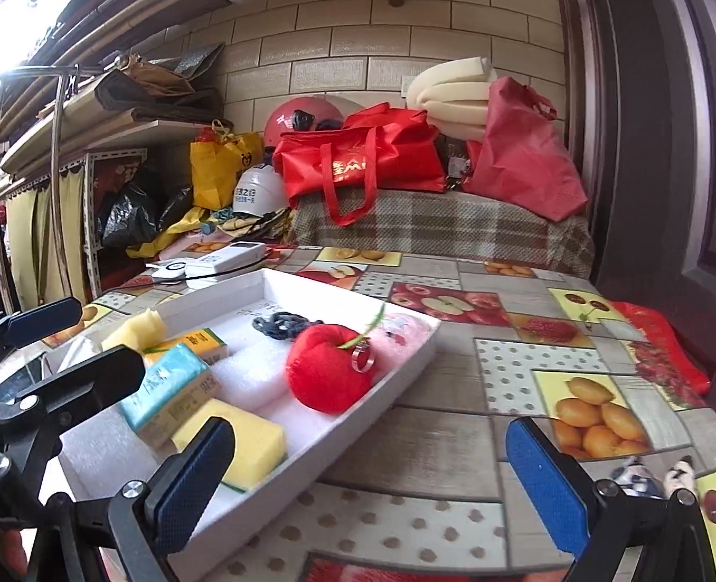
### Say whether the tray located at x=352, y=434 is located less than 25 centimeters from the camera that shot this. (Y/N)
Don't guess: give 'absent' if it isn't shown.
Y

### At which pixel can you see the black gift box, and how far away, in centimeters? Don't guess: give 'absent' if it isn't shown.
absent

